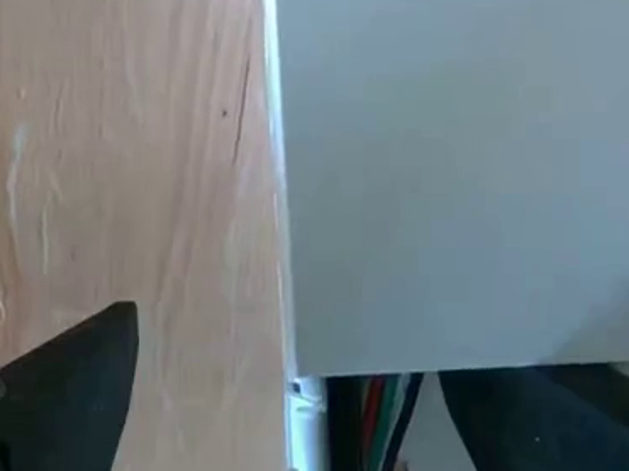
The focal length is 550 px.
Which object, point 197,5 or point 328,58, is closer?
point 328,58

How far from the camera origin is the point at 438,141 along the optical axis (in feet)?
0.264

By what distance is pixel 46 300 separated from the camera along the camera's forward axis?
0.404 ft

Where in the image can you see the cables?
[380, 414]

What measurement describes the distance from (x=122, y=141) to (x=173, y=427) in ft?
0.227

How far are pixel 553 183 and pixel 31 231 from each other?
0.108 meters

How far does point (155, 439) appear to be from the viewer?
0.419 feet

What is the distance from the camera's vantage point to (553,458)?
77 millimetres

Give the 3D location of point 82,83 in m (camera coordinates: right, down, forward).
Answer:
(-0.054, -0.036, 0.121)

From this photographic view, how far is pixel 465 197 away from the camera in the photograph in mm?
81

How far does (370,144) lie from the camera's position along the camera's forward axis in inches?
3.14

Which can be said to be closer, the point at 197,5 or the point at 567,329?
the point at 567,329

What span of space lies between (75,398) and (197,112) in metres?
0.074

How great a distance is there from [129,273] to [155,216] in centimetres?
1.5

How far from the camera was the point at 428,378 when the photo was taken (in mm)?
133

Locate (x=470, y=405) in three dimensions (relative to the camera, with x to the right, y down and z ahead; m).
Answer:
(0.026, 0.029, 0.097)

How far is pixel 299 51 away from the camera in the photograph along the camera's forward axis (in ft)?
0.256
